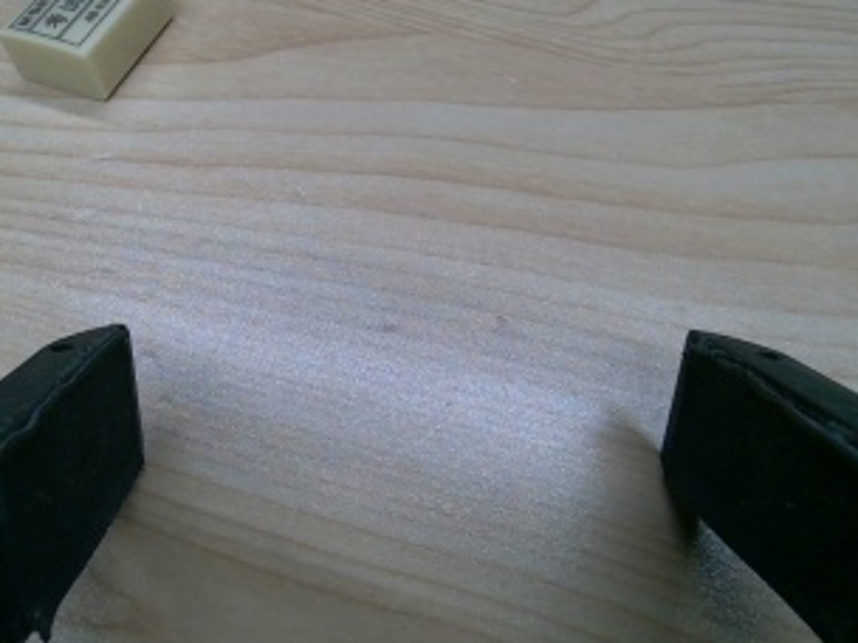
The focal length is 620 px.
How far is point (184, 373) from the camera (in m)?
0.108
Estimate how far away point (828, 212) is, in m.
0.124
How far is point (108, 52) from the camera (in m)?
0.131
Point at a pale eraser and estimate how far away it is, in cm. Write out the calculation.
Pixel: (77, 40)
Opposite edges: (7, 49), (145, 49)
Size in pixels = 145 - 7 = 138 px
Physical size: about 2.9 cm
Distance = focal length * physical size / size in pixels = 620 * 2.9 / 138 = 13.0 cm
